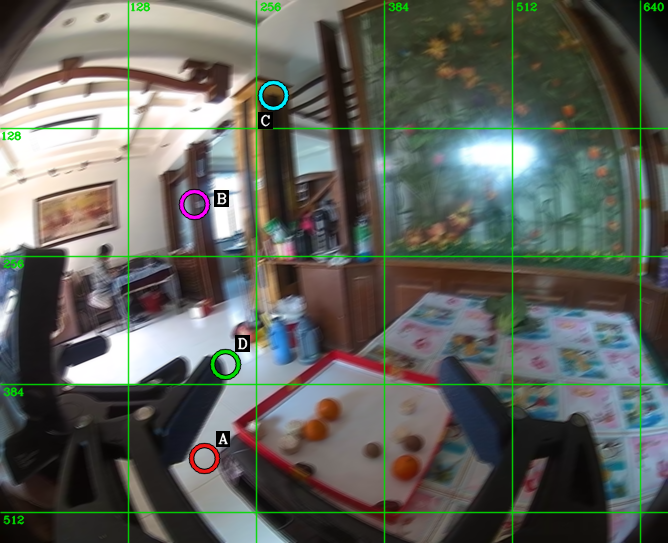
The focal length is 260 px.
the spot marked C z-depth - 201 centimeters
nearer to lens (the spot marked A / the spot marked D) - The spot marked A
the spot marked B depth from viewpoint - 328 centimeters
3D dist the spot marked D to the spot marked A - 103 centimeters
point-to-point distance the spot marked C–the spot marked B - 204 centimeters
